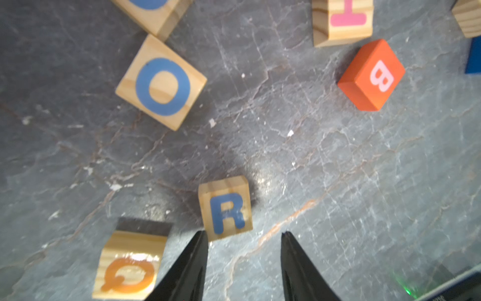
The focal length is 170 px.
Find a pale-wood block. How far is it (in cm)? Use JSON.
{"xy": [224, 197], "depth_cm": 9.6}
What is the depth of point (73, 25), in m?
0.08
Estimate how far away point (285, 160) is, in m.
0.12
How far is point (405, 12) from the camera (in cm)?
11.8
